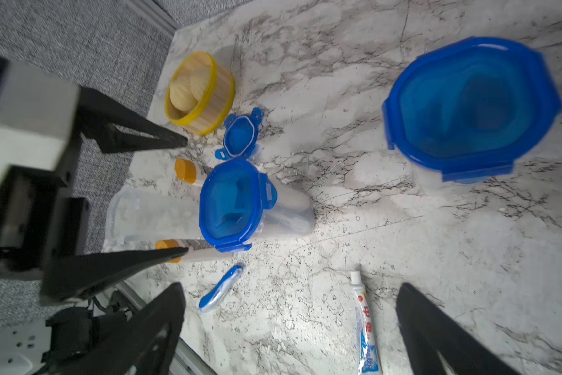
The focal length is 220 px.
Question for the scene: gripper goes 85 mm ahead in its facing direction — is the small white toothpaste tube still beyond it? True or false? False
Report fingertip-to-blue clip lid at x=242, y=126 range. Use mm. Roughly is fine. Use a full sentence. The straight-line distance between the gripper tips and the blue clip lid at x=242, y=126 is 400 mm.
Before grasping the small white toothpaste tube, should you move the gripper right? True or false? True
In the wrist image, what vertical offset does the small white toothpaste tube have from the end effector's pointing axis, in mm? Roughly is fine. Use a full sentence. In the tool frame, the up-or-down offset from the tool line to the small white toothpaste tube is 191 mm down.
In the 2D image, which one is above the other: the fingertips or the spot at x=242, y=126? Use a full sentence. In the 2D image, the spot at x=242, y=126 is above the fingertips.
